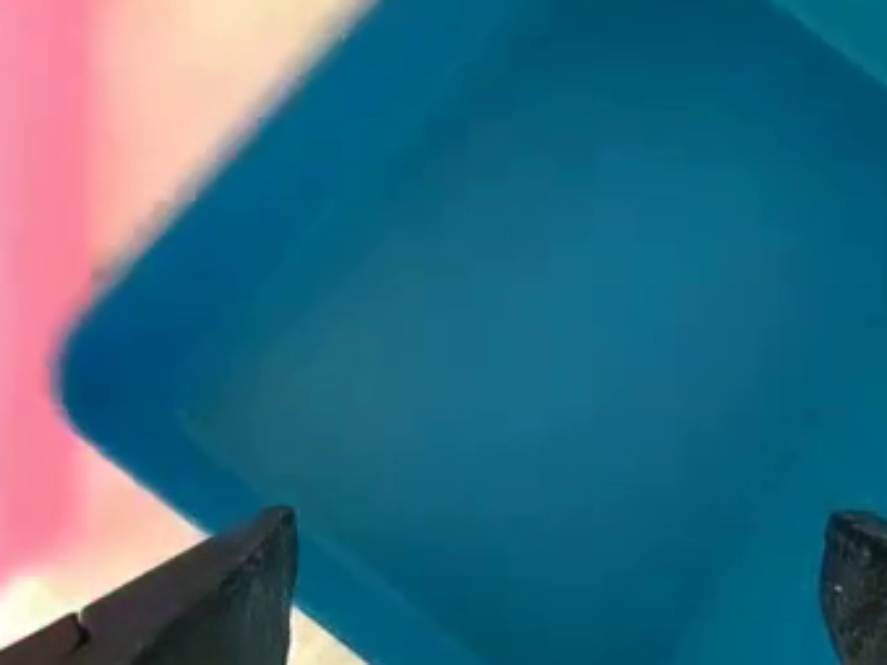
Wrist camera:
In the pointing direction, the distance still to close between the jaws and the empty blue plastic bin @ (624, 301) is 16.3 cm.
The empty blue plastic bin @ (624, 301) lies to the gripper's right.
